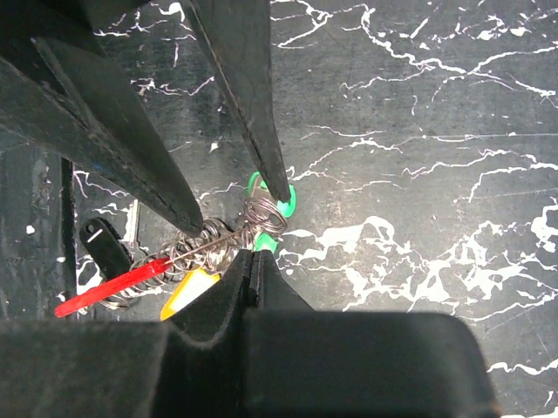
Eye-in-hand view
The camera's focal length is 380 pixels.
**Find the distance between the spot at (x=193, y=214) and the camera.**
130 millimeters

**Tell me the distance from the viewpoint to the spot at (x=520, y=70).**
254 millimeters

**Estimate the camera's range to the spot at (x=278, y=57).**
255 millimeters

